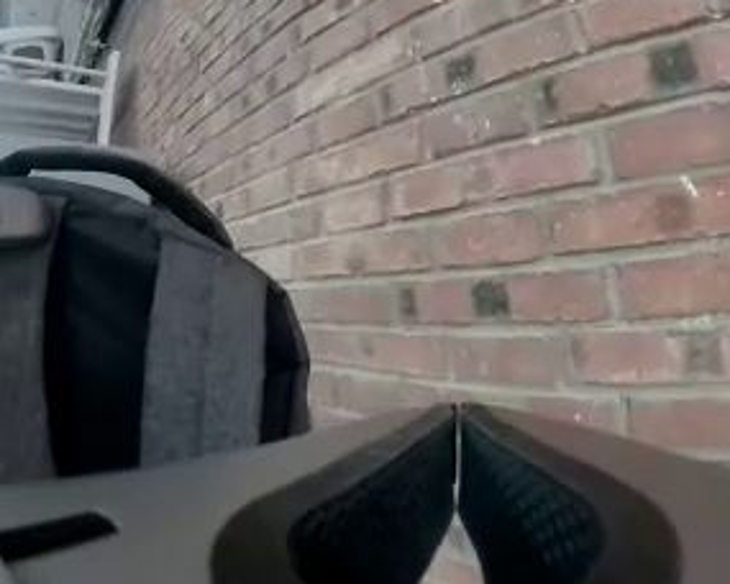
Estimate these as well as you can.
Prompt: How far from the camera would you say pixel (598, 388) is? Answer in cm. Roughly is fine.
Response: about 29 cm

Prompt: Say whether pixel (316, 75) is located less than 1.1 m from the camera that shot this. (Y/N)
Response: Y

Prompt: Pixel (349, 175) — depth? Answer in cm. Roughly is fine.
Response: about 47 cm

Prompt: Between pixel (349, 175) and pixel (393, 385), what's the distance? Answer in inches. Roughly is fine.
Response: about 10 in

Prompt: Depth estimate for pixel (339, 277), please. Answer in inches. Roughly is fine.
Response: about 20 in

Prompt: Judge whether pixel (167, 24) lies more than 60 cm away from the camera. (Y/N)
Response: Y

